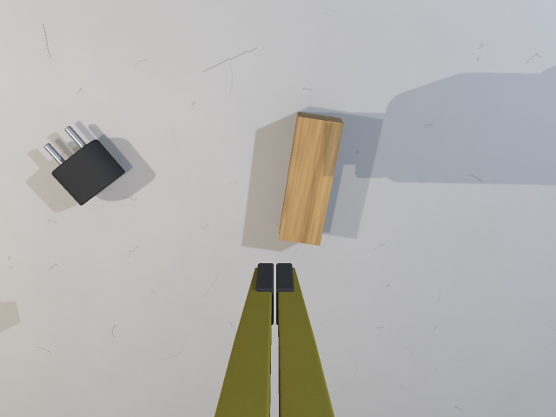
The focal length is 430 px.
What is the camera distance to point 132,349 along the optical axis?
1.133 ft

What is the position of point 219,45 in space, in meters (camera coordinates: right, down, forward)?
(-0.036, -0.099, 0.263)

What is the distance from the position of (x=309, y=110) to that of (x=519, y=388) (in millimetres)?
279

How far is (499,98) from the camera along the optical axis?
26.8cm

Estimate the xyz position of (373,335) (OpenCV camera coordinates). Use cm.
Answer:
(7.4, 9.8, 33.3)

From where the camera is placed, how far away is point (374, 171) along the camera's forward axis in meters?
0.29

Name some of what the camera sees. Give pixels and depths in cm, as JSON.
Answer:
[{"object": "charger", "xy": [85, 168], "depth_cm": 27.0}, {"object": "block", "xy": [309, 177], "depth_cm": 26.9}]

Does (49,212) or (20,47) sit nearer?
(20,47)

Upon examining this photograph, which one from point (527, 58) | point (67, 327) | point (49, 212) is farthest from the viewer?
point (67, 327)

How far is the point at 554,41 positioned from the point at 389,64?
0.317 feet

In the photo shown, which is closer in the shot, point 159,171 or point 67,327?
point 159,171

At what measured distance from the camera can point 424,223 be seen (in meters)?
0.30

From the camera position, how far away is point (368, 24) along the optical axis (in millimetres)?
256

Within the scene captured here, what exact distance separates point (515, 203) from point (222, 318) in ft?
0.74

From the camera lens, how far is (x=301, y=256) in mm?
311

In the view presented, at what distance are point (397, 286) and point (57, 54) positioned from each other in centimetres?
27.5

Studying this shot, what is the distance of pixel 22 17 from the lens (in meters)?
0.26

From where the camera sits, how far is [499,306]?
32.1 centimetres
